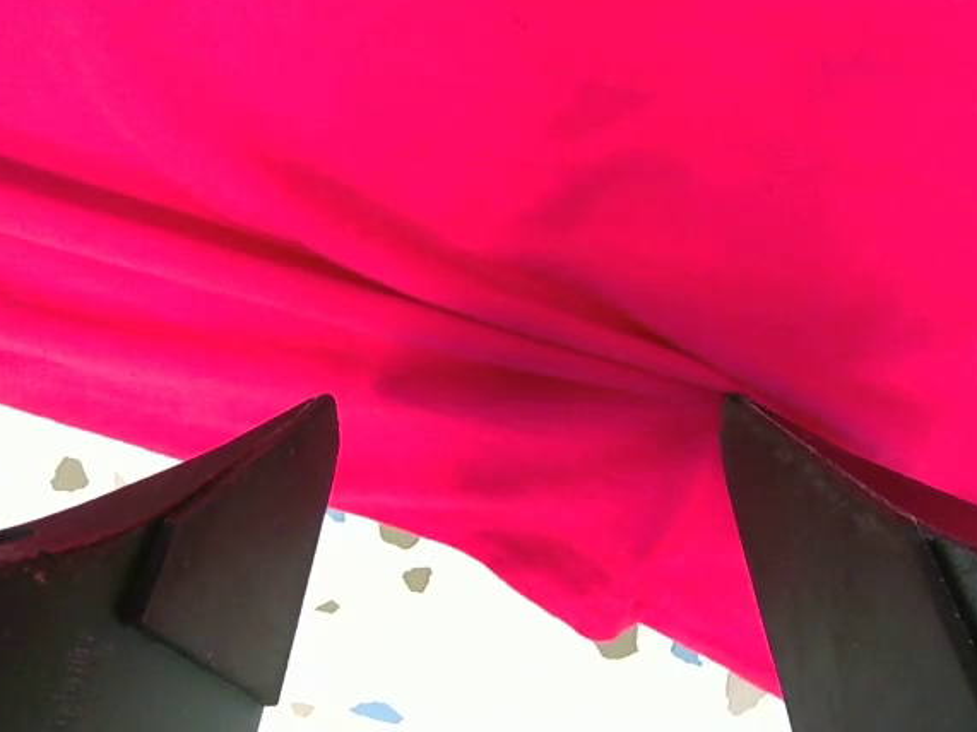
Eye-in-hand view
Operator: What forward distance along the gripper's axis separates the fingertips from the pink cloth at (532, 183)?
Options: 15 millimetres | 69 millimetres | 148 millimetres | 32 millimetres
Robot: 32 millimetres
